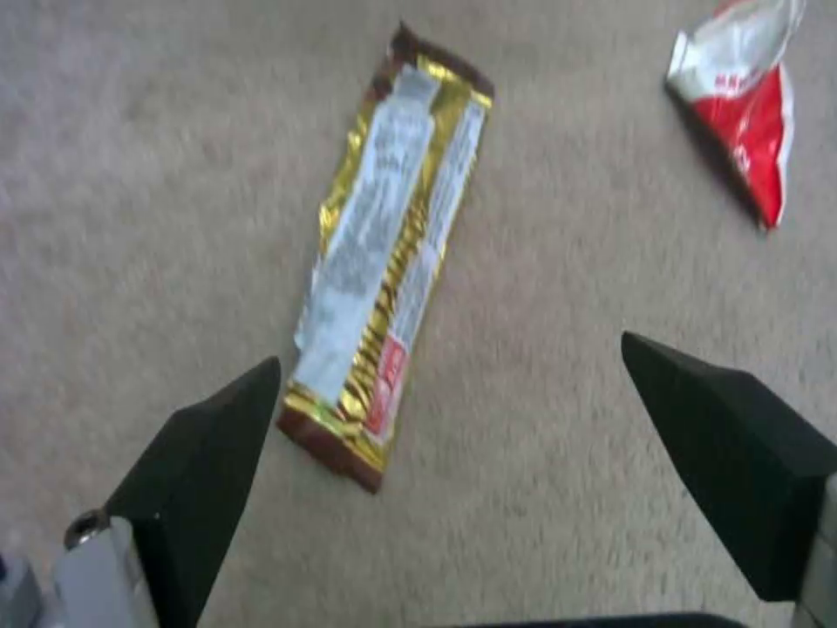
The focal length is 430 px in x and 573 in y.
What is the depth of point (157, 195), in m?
0.206
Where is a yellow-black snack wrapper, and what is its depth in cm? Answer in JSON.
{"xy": [391, 261], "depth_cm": 20.6}
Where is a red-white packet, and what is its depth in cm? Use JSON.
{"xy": [750, 132], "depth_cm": 30.3}
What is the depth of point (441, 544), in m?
0.186
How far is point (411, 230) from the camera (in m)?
0.217
